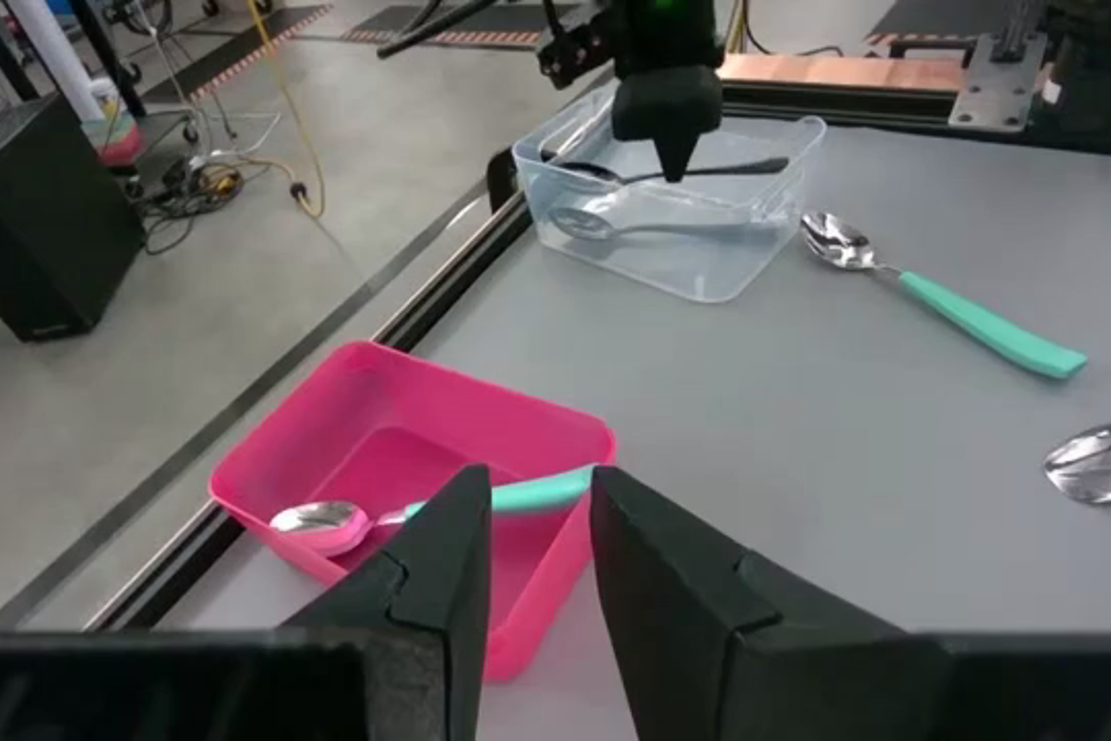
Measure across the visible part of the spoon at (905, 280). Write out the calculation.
Physical size: about 18.7 cm
Endpoints: (803, 224), (1073, 374)
Apparent size = sqrt((1073 - 803)^2 + (374 - 224)^2) = 309 px
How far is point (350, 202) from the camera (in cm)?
254.2
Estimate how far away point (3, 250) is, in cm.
197.7
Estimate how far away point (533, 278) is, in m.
0.521
